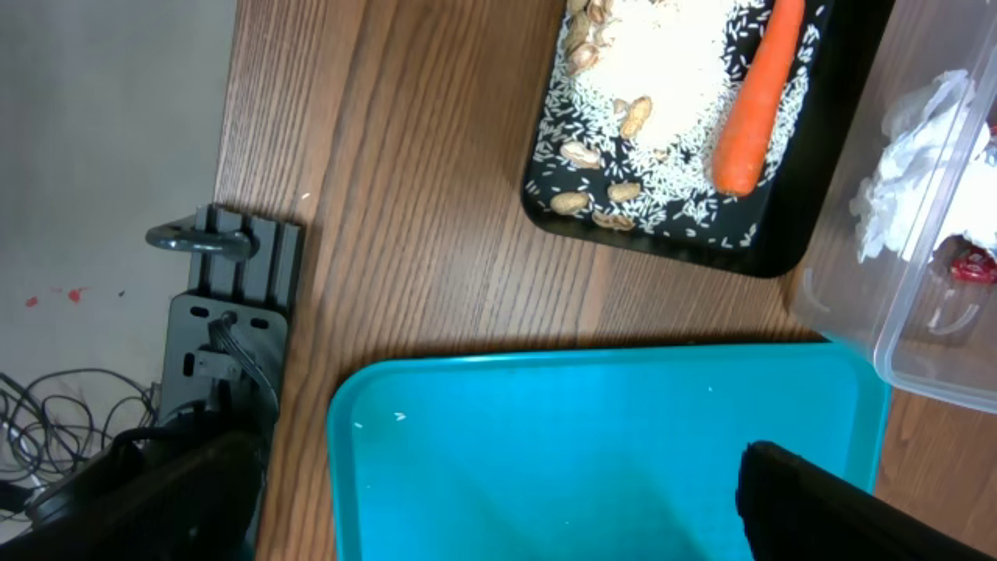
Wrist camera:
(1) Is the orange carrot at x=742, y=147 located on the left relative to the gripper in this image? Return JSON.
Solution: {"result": false}
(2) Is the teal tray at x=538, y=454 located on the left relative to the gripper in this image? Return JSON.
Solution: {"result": false}
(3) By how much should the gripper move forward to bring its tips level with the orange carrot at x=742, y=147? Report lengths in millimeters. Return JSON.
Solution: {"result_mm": 244}
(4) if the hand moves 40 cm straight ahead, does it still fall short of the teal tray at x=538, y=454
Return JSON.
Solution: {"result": false}
